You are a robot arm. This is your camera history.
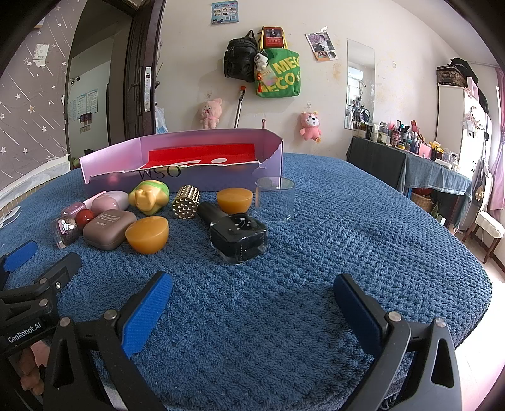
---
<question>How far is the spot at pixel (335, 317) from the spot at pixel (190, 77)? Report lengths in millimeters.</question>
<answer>approximately 1637 mm</answer>
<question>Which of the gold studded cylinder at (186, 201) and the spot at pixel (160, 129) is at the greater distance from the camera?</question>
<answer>the spot at pixel (160, 129)</answer>
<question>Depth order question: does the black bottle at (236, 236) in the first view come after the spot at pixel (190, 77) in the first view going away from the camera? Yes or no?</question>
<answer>no</answer>
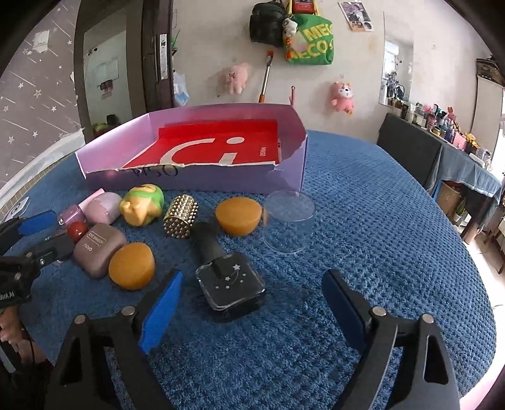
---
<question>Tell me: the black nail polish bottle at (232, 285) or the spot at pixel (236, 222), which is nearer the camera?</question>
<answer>the black nail polish bottle at (232, 285)</answer>
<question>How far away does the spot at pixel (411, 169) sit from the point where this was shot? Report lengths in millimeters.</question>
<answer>approximately 866 mm</answer>
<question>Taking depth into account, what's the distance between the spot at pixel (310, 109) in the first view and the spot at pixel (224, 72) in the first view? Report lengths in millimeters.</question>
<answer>approximately 722 mm</answer>
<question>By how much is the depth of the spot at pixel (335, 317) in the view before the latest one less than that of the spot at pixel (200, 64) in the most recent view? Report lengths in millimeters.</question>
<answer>956 mm</answer>
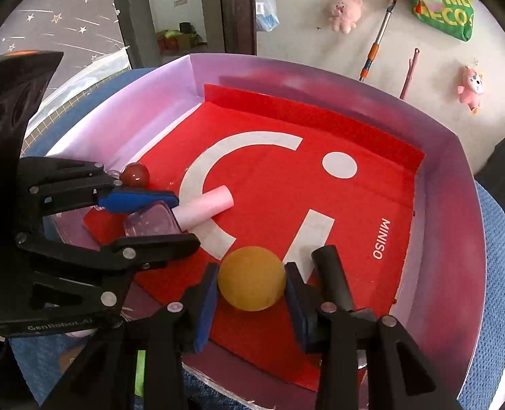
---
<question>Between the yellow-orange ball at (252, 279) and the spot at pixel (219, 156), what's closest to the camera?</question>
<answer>the yellow-orange ball at (252, 279)</answer>
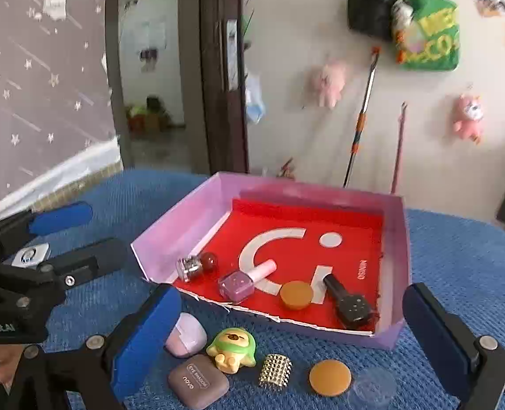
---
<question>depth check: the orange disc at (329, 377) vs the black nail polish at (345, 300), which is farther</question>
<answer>the black nail polish</answer>
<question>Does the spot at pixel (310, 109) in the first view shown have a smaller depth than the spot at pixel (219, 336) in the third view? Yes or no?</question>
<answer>no</answer>
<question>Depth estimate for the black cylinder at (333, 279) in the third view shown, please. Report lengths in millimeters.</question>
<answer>approximately 106 mm</answer>
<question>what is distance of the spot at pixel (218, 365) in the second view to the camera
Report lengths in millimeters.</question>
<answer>approximately 82 mm</answer>
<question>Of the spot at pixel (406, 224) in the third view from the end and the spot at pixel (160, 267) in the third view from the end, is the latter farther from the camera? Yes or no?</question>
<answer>no</answer>
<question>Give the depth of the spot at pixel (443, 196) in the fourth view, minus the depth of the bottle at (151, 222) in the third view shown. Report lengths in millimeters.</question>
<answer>1136 mm</answer>
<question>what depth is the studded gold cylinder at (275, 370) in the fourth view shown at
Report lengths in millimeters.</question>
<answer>approximately 206 mm</answer>
